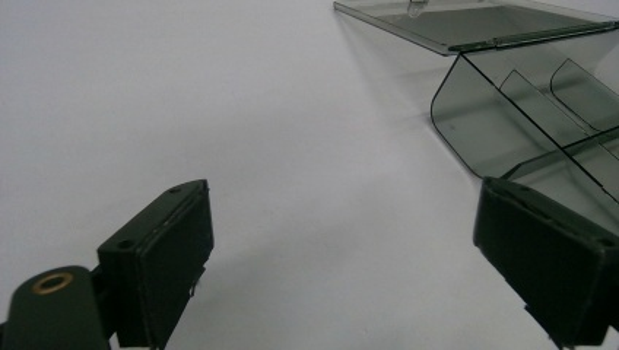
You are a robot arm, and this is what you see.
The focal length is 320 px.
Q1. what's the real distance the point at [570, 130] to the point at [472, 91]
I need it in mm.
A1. About 107 mm

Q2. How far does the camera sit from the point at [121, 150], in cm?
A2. About 14.2 cm

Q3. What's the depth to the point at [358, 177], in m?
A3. About 0.157 m

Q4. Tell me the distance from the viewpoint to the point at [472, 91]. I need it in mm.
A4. About 156 mm

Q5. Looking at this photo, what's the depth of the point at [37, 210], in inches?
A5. About 4.7 in

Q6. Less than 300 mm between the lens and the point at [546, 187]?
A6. Yes

